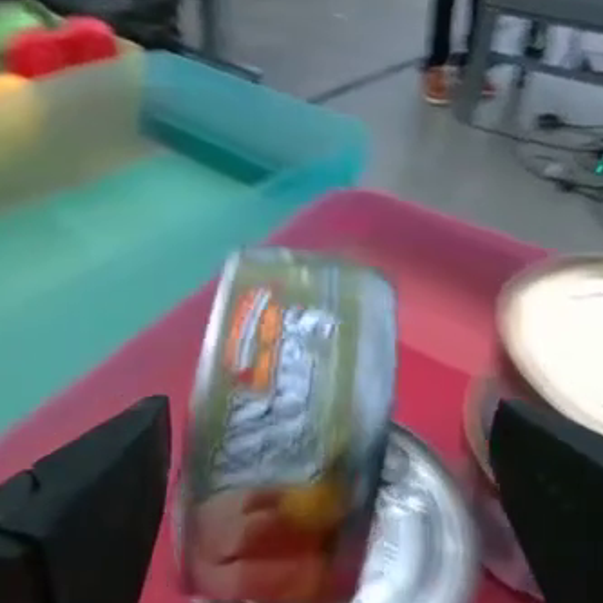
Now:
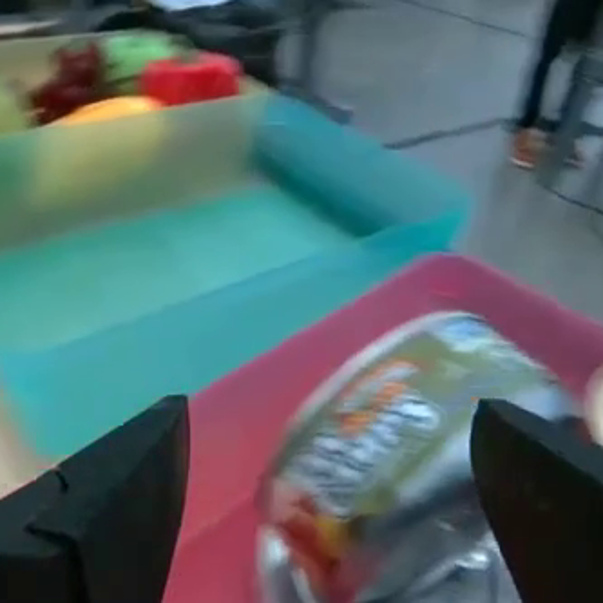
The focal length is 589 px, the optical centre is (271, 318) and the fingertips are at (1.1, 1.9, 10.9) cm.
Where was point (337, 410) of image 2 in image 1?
[236, 369]
